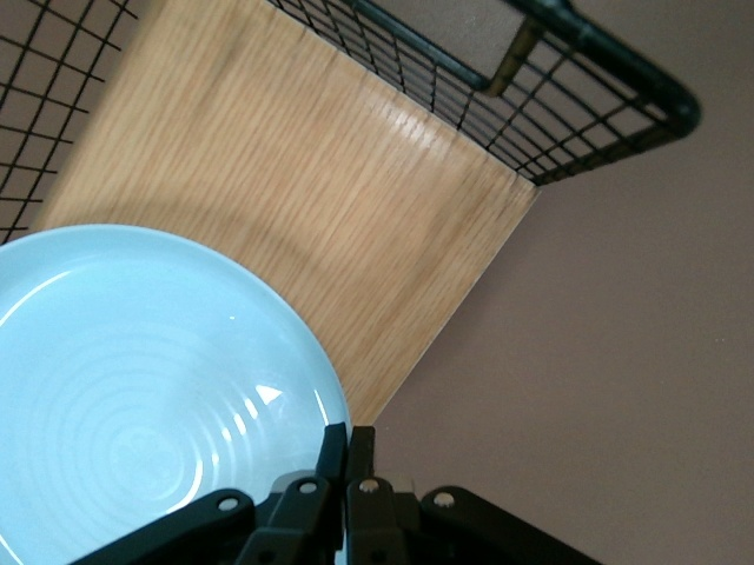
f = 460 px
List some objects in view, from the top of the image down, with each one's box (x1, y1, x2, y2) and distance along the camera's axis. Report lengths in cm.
- wooden board: [34, 0, 536, 424], 16.0 cm
- light blue plate: [0, 225, 350, 565], 16.8 cm

